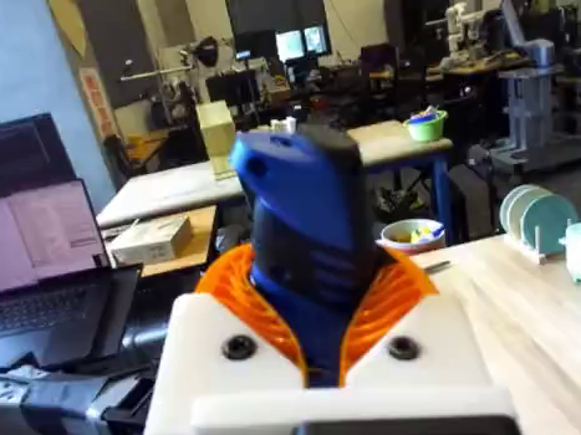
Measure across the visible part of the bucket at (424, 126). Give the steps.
Actual span ≈ 14.5 cm
Edge pixels: (409, 133), (443, 123)
Apparent span = √((443 - 409)² + (133 - 123)²) = 35 px
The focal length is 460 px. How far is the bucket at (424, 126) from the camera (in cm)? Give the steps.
Depth = focal length · actual span / apparent span = 460 · 14.5 / 35 = 190.6 cm
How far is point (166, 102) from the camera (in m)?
3.976
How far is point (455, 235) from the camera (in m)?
2.056
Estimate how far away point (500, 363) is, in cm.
64.5
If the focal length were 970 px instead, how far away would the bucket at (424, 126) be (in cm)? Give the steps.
Depth = focal length · actual span / apparent span = 970 · 14.5 / 35 = 401.9 cm
